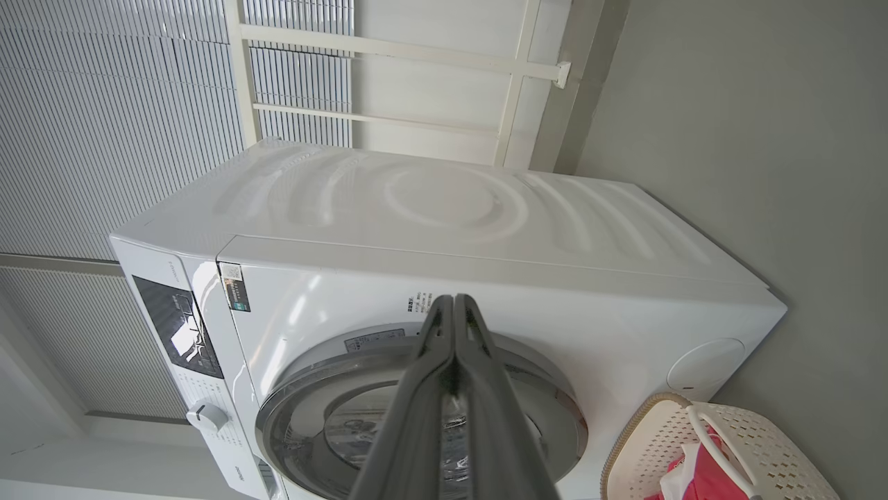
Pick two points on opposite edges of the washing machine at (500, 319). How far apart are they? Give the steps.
Real size ≈ 82.5 cm
Edge pixels: (146, 319), (778, 319)
Apparent size = 778 - 146 = 632 px
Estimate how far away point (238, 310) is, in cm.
41.3
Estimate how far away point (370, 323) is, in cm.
42.0
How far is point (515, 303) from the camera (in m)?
0.402
